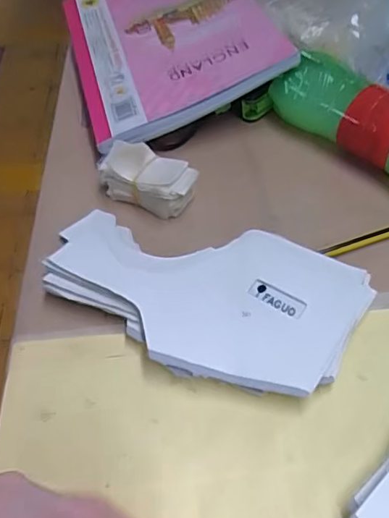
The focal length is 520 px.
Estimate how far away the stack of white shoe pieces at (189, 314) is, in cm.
32.6
